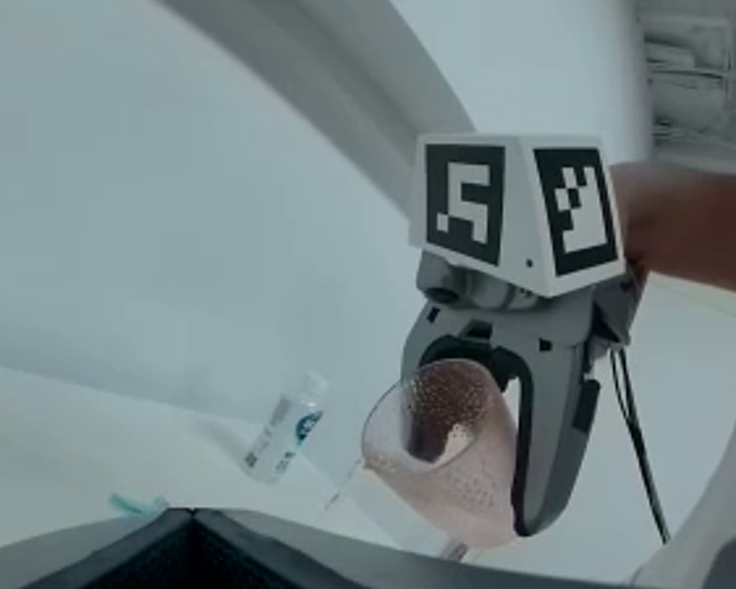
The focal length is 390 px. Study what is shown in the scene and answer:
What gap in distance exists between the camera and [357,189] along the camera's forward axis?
824 millimetres

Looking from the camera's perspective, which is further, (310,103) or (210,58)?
(310,103)

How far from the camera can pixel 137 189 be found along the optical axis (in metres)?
0.48

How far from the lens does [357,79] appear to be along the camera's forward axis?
0.75m

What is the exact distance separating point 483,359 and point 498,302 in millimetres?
40

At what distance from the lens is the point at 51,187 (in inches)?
15.23

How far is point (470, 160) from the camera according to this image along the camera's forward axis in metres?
0.19

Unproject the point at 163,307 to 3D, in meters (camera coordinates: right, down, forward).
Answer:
(-0.314, 0.019, 0.565)

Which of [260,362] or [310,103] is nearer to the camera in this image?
[310,103]

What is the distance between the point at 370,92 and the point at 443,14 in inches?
7.99

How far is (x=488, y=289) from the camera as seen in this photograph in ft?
0.71

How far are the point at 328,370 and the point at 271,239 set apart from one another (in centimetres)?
37.3

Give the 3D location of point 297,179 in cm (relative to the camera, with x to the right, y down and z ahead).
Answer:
(-11.6, -20.7, 69.9)

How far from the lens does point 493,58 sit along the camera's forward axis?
0.80 metres

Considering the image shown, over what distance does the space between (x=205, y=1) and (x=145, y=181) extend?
0.958 ft

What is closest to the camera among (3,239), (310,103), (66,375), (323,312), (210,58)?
(3,239)

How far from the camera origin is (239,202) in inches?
24.47

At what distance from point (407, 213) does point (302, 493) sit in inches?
25.83

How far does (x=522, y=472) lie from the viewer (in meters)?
0.20

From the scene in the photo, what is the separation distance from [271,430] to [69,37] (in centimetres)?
61.8

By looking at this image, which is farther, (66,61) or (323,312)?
(323,312)

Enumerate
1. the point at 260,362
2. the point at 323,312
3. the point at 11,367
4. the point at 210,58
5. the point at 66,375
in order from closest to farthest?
the point at 11,367 → the point at 66,375 → the point at 210,58 → the point at 260,362 → the point at 323,312

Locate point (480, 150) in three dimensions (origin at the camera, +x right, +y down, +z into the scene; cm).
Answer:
(5.1, -6.2, 18.2)
